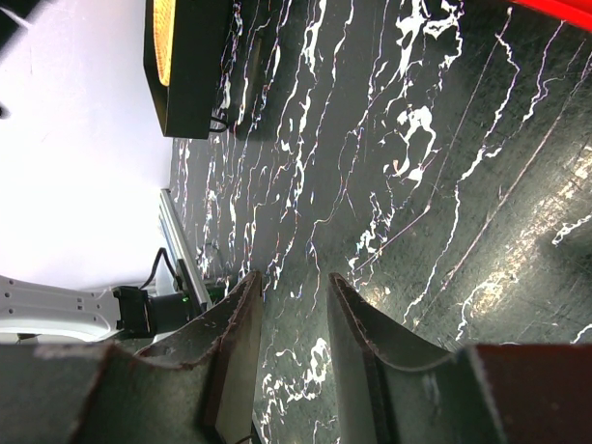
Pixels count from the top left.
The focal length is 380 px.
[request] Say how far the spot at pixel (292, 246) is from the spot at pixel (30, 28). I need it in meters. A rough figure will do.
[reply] 0.55
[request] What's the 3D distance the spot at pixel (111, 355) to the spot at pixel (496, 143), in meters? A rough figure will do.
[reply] 0.18
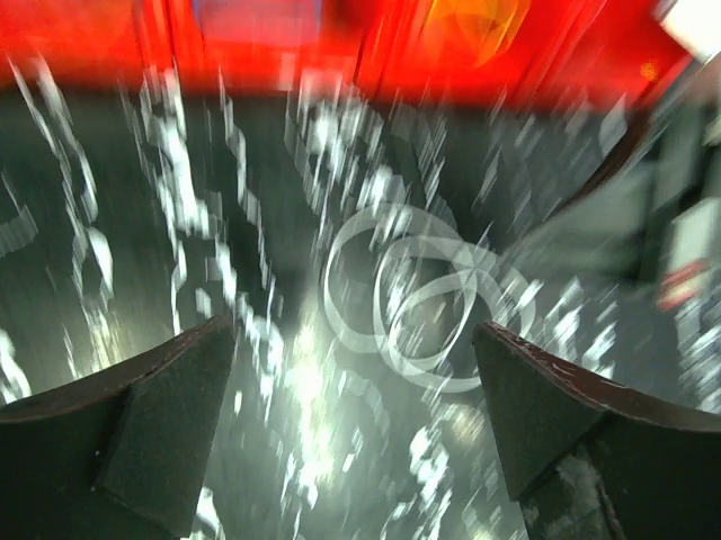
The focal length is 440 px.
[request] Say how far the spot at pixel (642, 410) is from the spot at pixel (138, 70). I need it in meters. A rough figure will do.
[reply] 0.28
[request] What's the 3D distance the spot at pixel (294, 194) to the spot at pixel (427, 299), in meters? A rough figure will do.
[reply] 0.12
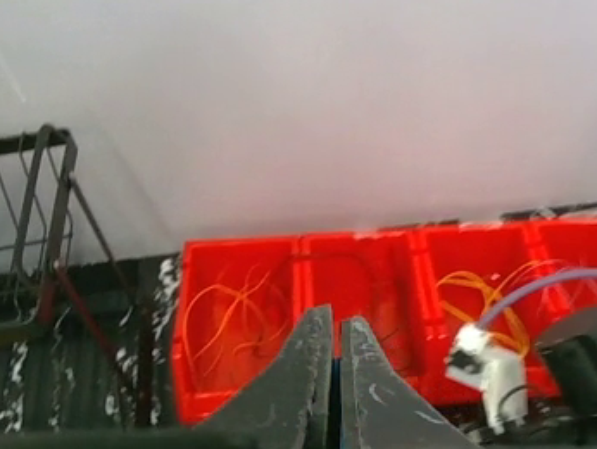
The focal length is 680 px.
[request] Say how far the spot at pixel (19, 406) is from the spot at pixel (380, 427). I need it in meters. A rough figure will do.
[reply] 0.68
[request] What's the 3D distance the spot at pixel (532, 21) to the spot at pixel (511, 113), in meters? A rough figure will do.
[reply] 0.11
